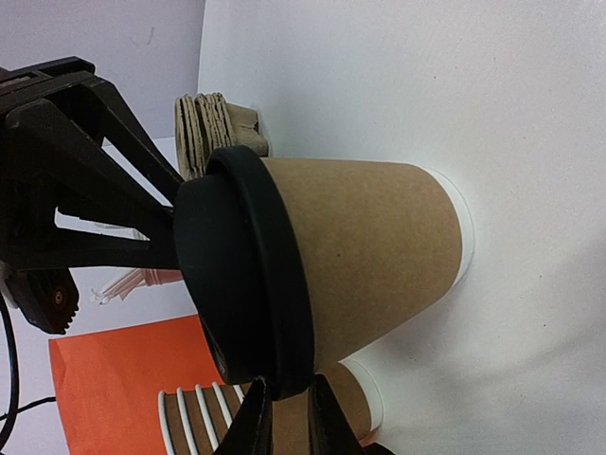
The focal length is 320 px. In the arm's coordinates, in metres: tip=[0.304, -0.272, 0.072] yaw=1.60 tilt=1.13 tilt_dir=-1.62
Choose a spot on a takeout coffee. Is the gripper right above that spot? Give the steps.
Takeout coffee: at (369, 251)
Spot straight below the gripper: (458, 314)
Error right in the image: about -0.004 m
Error up in the image: about 0.042 m
Image right, in the arm's axes = (cos(yaw), sin(yaw)) = (cos(1.60), sin(1.60)) = (-0.029, 1.000)
Image up, in the arm's axes = (-sin(yaw), cos(yaw)) = (-1.000, -0.029)
Move = error right * image right + error up * image up = -0.004 * (-0.029, 1.000) + 0.042 * (-1.000, -0.029) = (-0.042, -0.005) m
New position = tip + move = (0.304, -0.272) + (-0.042, -0.005) = (0.262, -0.277) m
Length of the move = sqrt((-0.042)^2 + (-0.005)^2) = 0.042 m
Lined up (within 0.02 m)? 0.042 >= 0.02, so no
